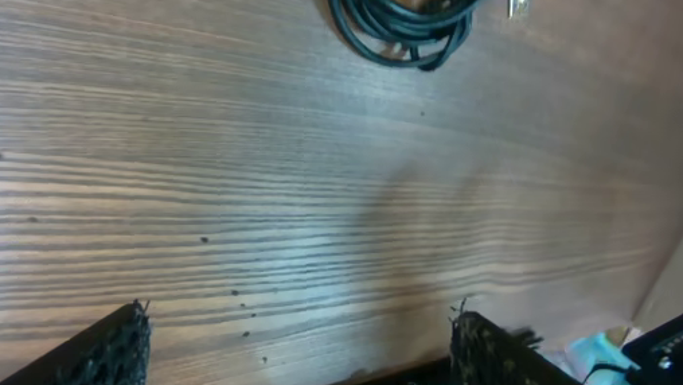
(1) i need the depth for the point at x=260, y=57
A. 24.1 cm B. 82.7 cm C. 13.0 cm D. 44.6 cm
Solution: A
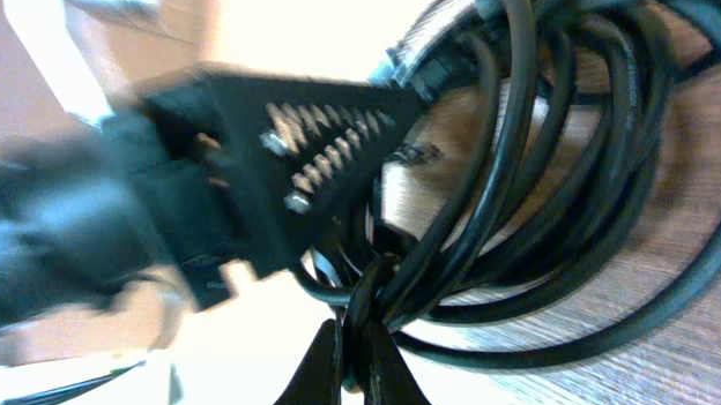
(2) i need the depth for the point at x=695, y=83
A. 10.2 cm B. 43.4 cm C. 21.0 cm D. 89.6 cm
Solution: A
